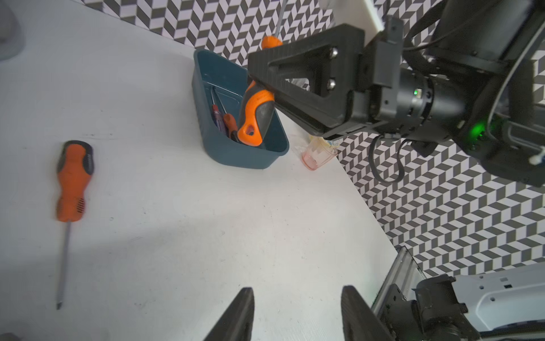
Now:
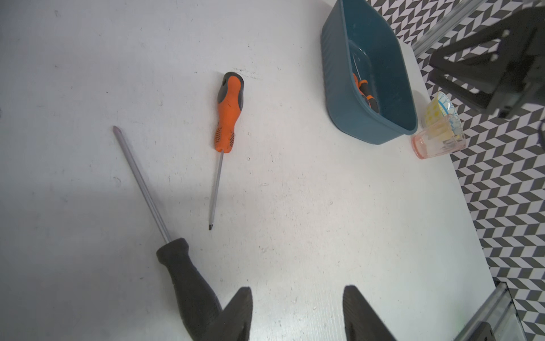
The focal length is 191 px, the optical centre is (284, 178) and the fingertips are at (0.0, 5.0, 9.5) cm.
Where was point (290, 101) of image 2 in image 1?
[161, 151]
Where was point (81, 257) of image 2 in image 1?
out of view
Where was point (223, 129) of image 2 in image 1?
[65, 198]
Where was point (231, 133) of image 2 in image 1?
[78, 200]
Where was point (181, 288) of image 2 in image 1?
out of view
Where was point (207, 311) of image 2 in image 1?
out of view
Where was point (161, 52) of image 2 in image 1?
out of view
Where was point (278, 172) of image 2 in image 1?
[152, 222]
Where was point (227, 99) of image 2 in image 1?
[67, 168]
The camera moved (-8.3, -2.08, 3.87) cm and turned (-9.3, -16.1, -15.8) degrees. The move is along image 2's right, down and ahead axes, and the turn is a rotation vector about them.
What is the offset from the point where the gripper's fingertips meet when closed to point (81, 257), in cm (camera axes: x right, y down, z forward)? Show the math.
Same point in image 1: out of view, so can't triangulate
Depth by eye ≈ 12.9 cm
Right of the camera ≈ -13.8 cm
Down from the camera ≈ 5.0 cm
Offset = (right, down, depth) - fingertips = (-13.8, 5.0, 12.9) - (0.0, 5.0, 9.5) = (-13.8, 0.0, 3.4) cm
Between the fingers? no
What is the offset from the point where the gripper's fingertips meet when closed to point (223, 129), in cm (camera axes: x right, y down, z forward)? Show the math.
Same point in image 1: (65, 198)
Lens distortion: small
With the camera's turn undone = (65, 198) rotated by (9.3, 16.1, 15.8) degrees = (164, 124)
Disparity in x = 164 - 223 = -59 px
Pixels from centre = 164 - 284 = -120 px
Depth = (focal length × move right - pixels from centre × move ahead) / disparity = (191 × (-8.3) - (-120) × 3.87) / (-59) = (-1585.3 - (-464.4)) / (-59) = -1120.9 / (-59) = 19.0 cm
Right of the camera ≈ -6.0 cm
Down from the camera ≈ -4.6 cm
Offset = (right, down, depth) - fingertips = (-6.0, -4.6, 19.0) - (0.0, 5.0, 9.5) = (-6.0, -9.6, 9.5) cm
Between the fingers? no
